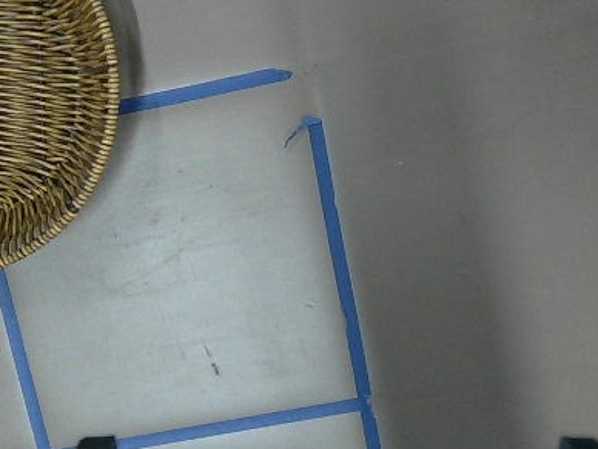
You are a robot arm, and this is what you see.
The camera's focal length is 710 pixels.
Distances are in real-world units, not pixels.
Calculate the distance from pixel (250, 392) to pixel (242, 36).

24.9 cm.

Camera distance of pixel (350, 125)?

48.0 cm.

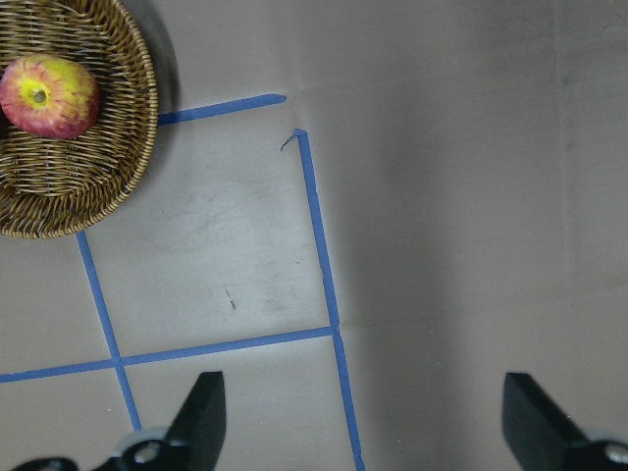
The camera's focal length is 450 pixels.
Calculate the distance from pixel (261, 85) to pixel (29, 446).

48.2 cm.

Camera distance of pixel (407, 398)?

48.7 cm.

